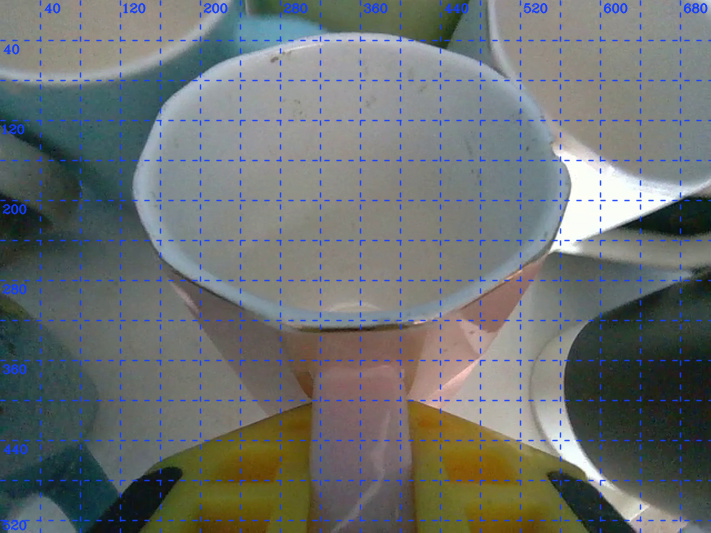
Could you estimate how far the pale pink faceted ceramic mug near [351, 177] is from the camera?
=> 12.9 cm.
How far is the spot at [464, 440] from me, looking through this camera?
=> 7.2 cm.
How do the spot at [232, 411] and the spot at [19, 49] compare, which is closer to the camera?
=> The spot at [19, 49].
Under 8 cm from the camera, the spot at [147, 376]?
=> No.
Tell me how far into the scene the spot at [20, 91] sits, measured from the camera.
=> 9.2 cm.
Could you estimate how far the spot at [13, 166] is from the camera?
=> 10.2 cm.
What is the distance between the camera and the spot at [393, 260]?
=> 14.2 cm.
